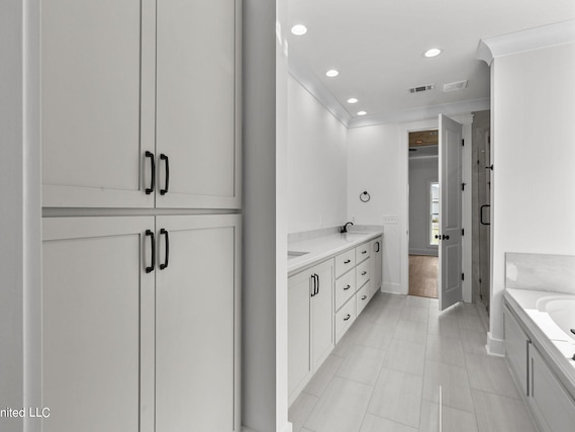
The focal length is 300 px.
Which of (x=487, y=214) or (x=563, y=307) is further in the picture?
(x=487, y=214)

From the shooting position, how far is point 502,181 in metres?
2.63

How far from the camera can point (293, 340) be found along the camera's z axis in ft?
5.80

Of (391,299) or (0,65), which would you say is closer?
(0,65)

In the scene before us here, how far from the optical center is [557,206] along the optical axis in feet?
8.08

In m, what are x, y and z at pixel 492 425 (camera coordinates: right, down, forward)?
(1.17, 1.19, 1.74)

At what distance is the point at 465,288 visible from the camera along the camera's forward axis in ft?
13.6

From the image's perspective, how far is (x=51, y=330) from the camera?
72cm

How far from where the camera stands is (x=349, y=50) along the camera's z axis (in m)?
2.75

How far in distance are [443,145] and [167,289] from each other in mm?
3644

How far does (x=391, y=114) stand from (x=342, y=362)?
354 centimetres

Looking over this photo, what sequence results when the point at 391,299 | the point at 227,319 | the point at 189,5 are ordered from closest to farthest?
the point at 189,5, the point at 227,319, the point at 391,299

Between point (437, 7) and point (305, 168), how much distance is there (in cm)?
174

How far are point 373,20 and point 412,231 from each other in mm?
7468

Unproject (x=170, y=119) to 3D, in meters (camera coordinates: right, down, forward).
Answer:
(-0.40, -0.33, 1.03)

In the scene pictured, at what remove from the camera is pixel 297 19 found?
2.33 metres

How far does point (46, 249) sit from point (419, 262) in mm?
7634

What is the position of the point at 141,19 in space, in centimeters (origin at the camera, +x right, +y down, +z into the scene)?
(-44, -60, 92)

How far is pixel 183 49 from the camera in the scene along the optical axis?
1071 millimetres

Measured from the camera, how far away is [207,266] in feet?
3.91

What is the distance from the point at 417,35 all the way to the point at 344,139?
218 cm

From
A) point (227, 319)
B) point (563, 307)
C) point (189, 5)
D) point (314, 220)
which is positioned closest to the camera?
point (189, 5)

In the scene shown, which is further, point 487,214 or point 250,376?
point 487,214
